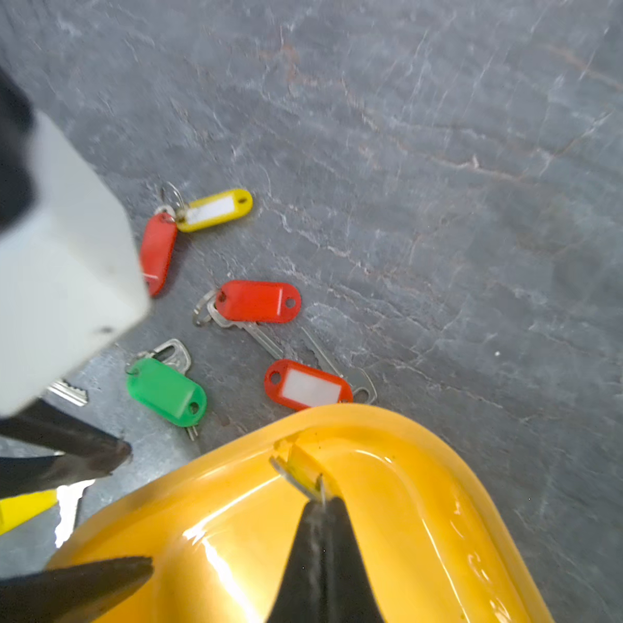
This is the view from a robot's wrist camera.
Quick check: width of the red-tagged key at column 248, row 301?
=> 2.1 cm
Check the length of the red-tagged key at column 248, row 301.
=> 5.0 cm
How far off is the yellow tag at column 220, row 208 from whoever took this picture?
=> 21.3 cm
how far is it the red-tagged key at column 248, row 301 to the labelled red tag at column 162, row 228
=> 7.0 cm
